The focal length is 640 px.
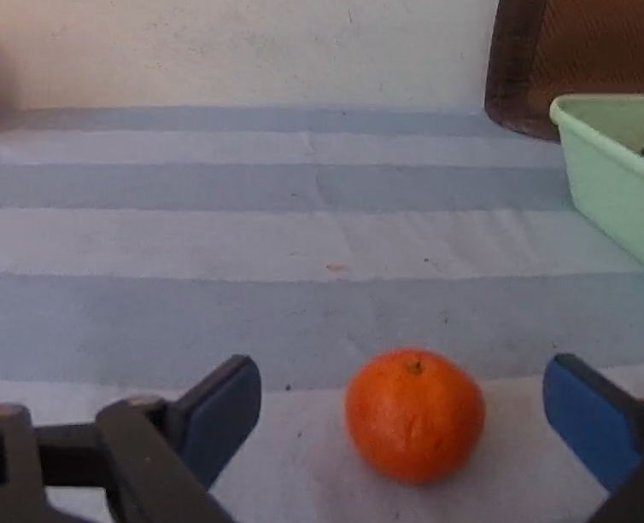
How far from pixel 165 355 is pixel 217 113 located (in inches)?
10.62

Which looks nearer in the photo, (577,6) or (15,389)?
(15,389)

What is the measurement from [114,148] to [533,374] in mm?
284

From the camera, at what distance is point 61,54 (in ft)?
1.435

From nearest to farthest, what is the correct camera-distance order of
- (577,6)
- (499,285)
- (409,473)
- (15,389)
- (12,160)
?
(409,473), (15,389), (499,285), (12,160), (577,6)

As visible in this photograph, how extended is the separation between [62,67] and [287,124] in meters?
0.185

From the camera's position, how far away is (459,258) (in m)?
0.280

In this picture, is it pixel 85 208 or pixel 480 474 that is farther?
pixel 85 208

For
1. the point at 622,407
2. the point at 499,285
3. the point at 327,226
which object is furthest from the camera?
the point at 327,226

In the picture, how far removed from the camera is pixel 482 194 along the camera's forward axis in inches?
13.34

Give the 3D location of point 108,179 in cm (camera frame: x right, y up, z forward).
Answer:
(-11.9, 4.4, 33.8)

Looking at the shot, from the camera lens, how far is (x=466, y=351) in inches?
8.90

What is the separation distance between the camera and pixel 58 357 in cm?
21.3

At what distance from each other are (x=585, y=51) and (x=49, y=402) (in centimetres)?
45.9

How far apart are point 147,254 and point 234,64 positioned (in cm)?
23.8

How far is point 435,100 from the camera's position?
1.622 feet

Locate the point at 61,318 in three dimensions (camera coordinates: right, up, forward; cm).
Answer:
(-10.1, -2.3, 23.1)

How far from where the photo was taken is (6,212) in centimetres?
29.9

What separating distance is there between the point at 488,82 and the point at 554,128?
2.69 inches

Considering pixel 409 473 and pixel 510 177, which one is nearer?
pixel 409 473

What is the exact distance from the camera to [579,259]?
0.925 feet

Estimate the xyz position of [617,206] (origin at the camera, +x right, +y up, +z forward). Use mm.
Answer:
(142, 25, 283)

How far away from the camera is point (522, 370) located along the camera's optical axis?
21.7 cm
